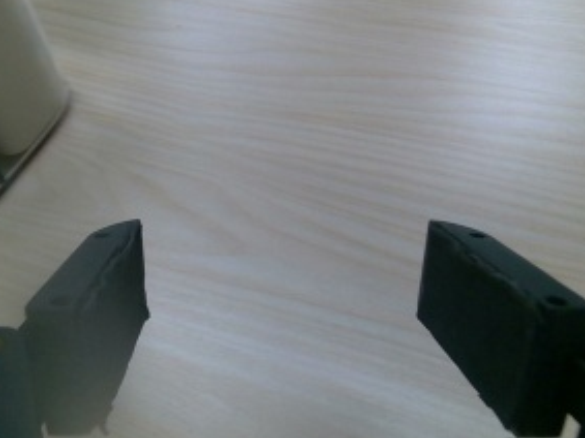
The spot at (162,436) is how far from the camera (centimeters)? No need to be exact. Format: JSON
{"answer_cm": 15}
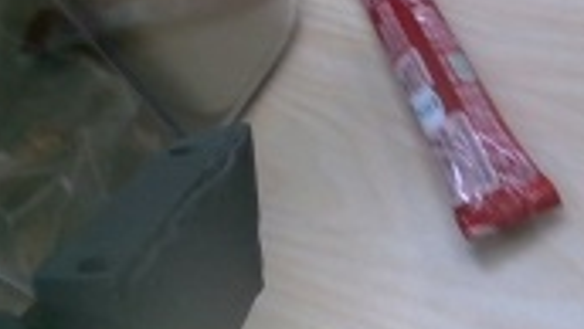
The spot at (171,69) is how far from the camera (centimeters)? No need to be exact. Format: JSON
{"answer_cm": 22}
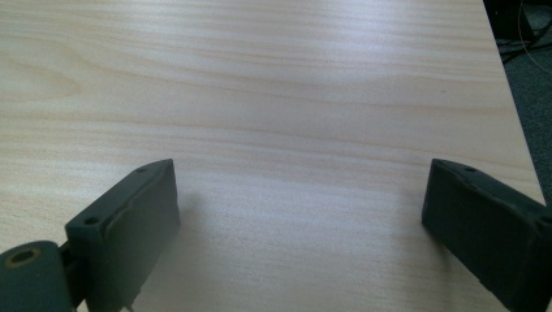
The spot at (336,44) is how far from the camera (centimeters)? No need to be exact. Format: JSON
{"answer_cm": 14}
